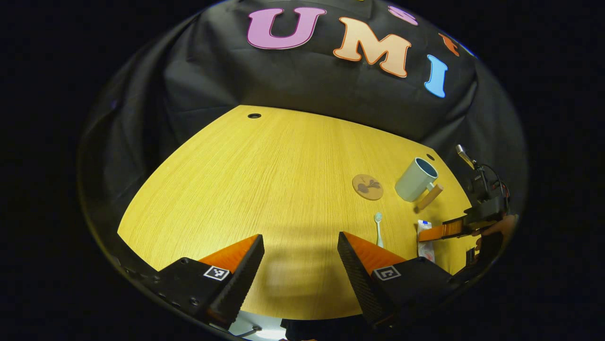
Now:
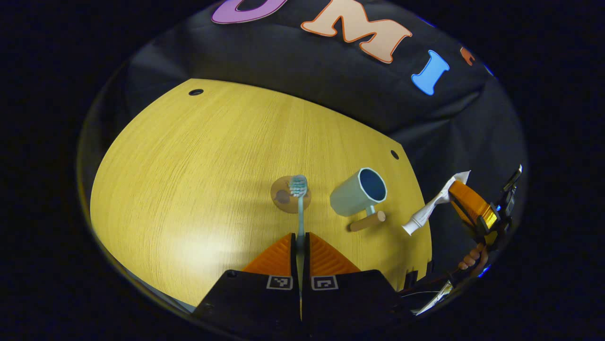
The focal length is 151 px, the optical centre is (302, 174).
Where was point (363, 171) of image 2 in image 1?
[417, 159]
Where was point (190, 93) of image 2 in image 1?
[248, 116]
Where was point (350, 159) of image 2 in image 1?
[399, 162]
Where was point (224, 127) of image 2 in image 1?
[297, 141]
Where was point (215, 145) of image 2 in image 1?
[296, 154]
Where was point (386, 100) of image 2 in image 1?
[411, 110]
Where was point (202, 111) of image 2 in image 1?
[270, 130]
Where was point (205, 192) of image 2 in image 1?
[299, 188]
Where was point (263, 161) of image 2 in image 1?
[340, 165]
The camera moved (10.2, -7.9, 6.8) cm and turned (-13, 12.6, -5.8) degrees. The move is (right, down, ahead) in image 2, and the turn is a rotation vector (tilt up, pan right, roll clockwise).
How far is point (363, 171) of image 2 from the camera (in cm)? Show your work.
Match in image 1: (417, 159)
Lens distortion: too large to triangulate
Depth ≈ 26.7 cm
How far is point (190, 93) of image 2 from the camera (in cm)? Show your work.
Match in image 1: (248, 116)
Lens distortion: too large to triangulate
Depth ≈ 34.3 cm
